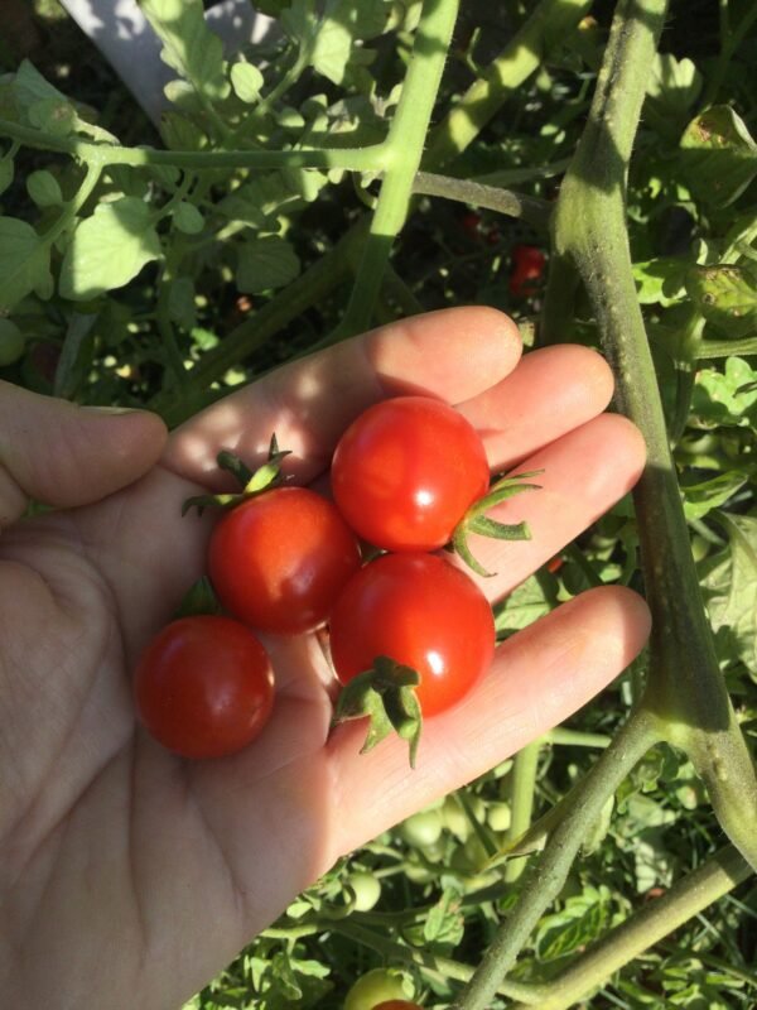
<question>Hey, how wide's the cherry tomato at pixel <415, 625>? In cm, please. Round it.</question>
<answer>For the cherry tomato at pixel <415, 625>, the width is 3 centimeters.</answer>
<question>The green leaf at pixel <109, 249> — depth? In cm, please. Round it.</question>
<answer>In camera coordinates, the green leaf at pixel <109, 249> has a depth of 33 centimeters.</answer>
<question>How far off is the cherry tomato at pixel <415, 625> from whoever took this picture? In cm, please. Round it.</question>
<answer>The cherry tomato at pixel <415, 625> sits 32 centimeters from the camera.</answer>
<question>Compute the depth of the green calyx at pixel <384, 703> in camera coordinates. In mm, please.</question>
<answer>In camera coordinates, the green calyx at pixel <384, 703> has a depth of 304 millimeters.</answer>
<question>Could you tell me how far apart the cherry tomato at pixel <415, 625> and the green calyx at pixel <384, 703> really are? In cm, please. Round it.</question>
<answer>The distance from the cherry tomato at pixel <415, 625> to the green calyx at pixel <384, 703> is 2 centimeters.</answer>
